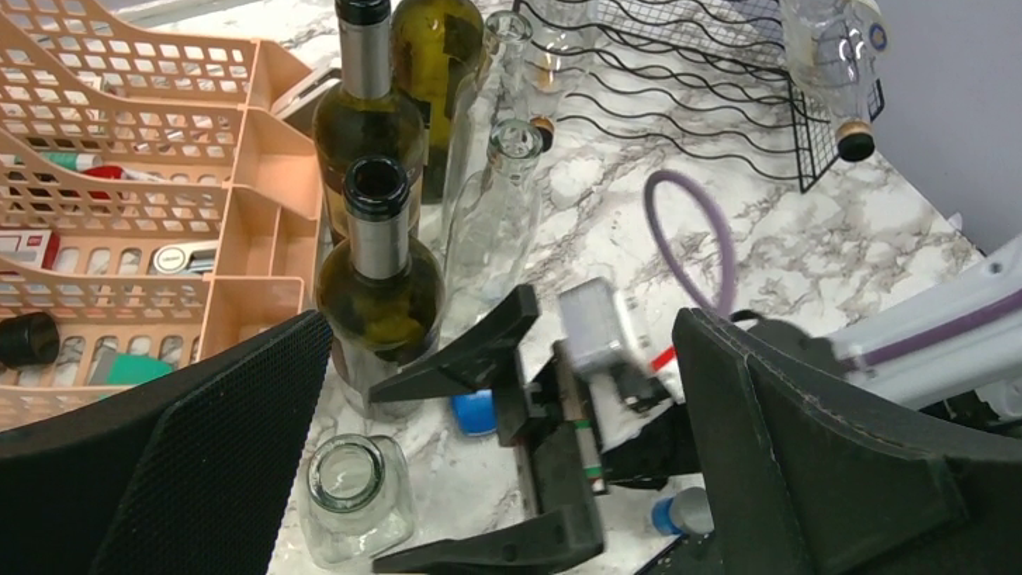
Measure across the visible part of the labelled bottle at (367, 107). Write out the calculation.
True size ≈ 6.0 cm
Endpoints: (314, 117), (408, 100)
Size in pixels = √((408 - 314)² + (117 - 100)²) = 96 px
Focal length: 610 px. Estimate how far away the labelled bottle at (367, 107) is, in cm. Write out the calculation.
Distance = focal length × true size / size in pixels = 610 × 6.0 / 96 = 38.1 cm
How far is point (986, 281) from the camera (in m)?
0.27
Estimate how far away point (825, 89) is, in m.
0.59
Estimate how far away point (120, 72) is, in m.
0.56
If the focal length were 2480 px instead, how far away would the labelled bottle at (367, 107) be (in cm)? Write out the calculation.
Distance = focal length × true size / size in pixels = 2480 × 6.0 / 96 = 155.0 cm
